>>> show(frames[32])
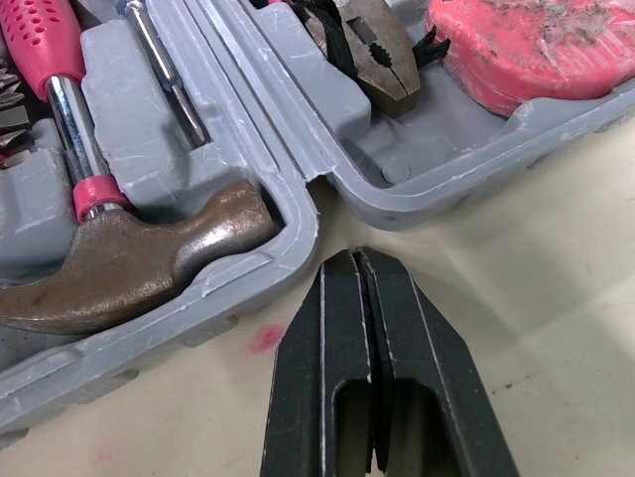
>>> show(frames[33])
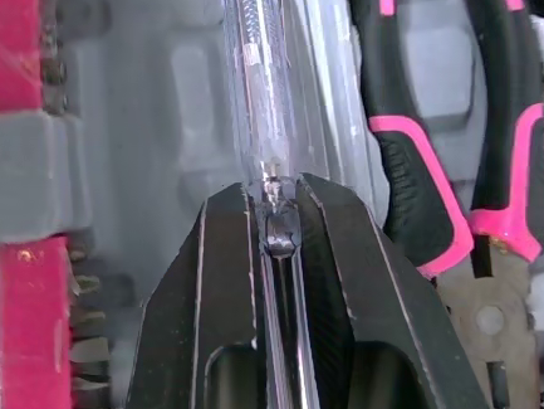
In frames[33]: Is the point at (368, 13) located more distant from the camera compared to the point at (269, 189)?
yes
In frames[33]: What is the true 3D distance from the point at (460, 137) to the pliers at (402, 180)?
Around 0.023 m.
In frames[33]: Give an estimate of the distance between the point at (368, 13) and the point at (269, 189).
Straight line: 0.066 m.
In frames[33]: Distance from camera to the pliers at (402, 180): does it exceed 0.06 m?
yes
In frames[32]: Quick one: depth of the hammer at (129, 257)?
It's roughly 0.089 m from the lens.
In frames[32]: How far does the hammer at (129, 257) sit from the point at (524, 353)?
My estimate is 0.098 m.
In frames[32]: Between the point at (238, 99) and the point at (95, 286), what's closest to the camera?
The point at (95, 286) is the nearer one.
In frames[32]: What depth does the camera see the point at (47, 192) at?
Estimated at 0.097 m.
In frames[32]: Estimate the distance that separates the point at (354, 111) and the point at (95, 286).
Approximately 0.077 m.
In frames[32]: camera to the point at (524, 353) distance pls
It's 0.095 m away.
